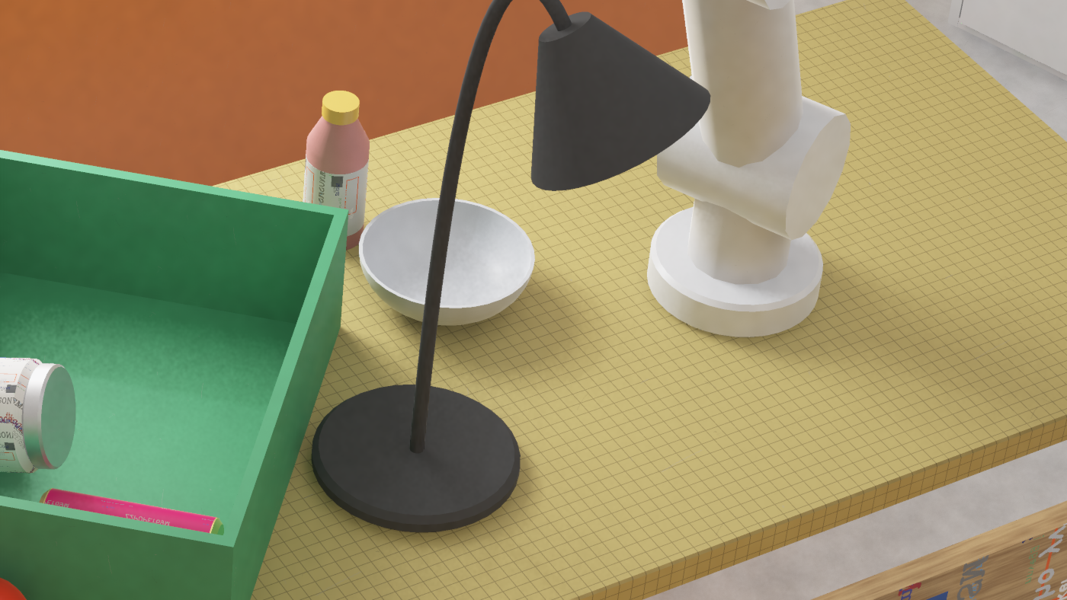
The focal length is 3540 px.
Query: is the bowl @ <472, 266> closer than 7 meters to the camera
Answer yes or no.
Result: yes
Query: Estimate the camera's range to the jar @ <35, 415>. I need it in metres.
Result: 2.57
Query: Tell me how far into the scene the bottle @ <338, 161> sits, measured from the camera. I need it in metres.
Result: 2.89
Query: Estimate how far pixel <107, 470> lies from the jar @ <35, 415> in the physical scene. I need it in metres.
Result: 0.15
